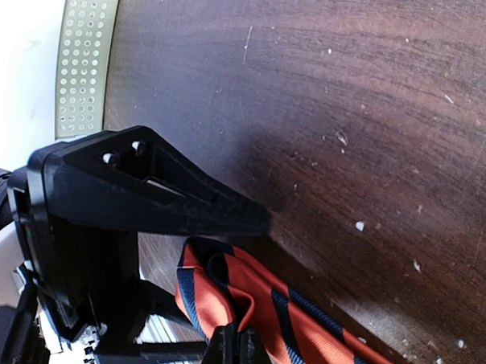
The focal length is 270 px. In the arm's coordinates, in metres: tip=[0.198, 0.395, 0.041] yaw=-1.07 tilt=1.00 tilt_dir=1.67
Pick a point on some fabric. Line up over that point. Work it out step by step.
Fabric: at (225, 288)
Going straight down, the gripper lands at: (288, 314)
Gap right in the picture ≈ -0.011 m
Gap up in the picture ≈ 0.016 m
Picture right, in the arm's axes = (cos(yaw), sin(yaw)) = (cos(-1.07), sin(-1.07)) = (0.480, -0.877)
Picture up, in the arm's axes = (-sin(yaw), cos(yaw)) = (0.877, 0.480)
Move = gap right × picture right + gap up × picture up = -0.011 × (0.480, -0.877) + 0.016 × (0.877, 0.480) = (0.009, 0.017) m
Goal = tip + move = (0.198, 0.395) + (0.009, 0.017) = (0.207, 0.412) m
Distance to move = √(0.009² + 0.017²) = 0.019 m
Lined up already (within 0.02 m)? 0.019 < 0.02, so yes
